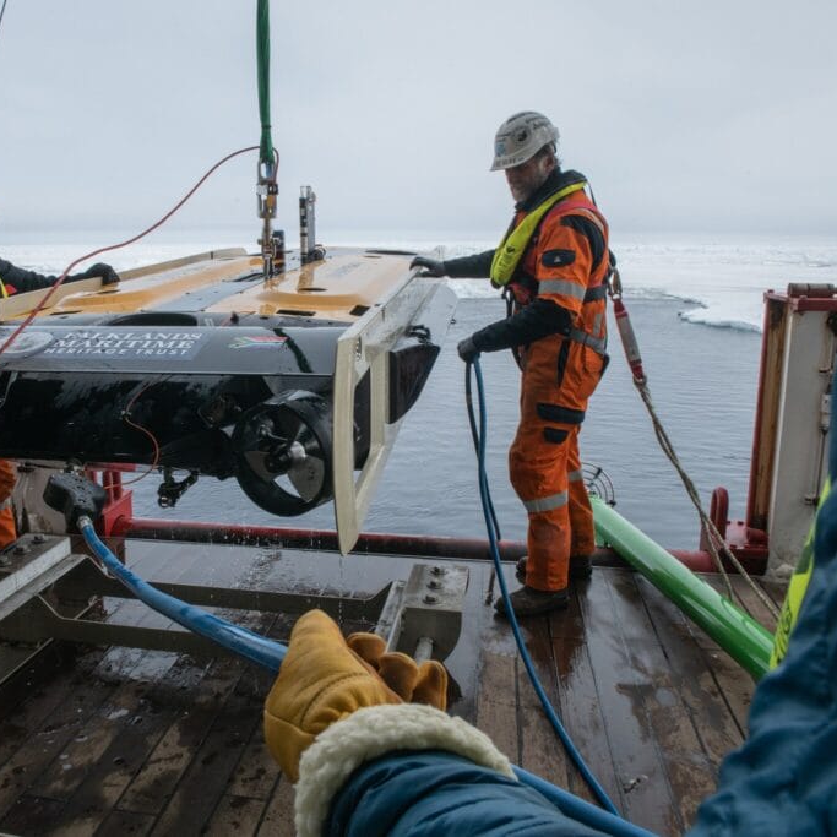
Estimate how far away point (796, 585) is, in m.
0.650
